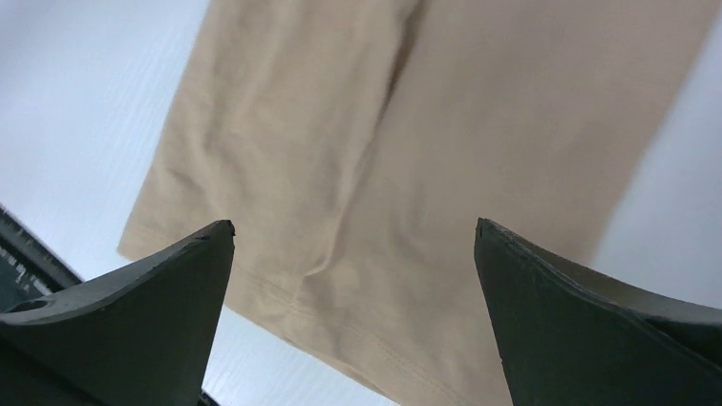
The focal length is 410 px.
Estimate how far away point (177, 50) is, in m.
0.25
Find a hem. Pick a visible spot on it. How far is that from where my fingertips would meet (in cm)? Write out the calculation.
Where the fingertips would meet: at (352, 228), depth ≈ 14.9 cm
Hem: at (359, 356), depth ≈ 21.6 cm
Forward = object depth − fingertip depth = 21.6 − 14.9 = 6.7 cm
Right of the fingertips ≈ 0.3 cm
Down from the fingertips ≈ 7.5 cm
Straight-line distance = √(forward² + right² + down²) = √(6.7² + 0.3² + 7.5²) = 10.1 cm
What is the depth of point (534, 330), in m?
0.10
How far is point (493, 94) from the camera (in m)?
0.20
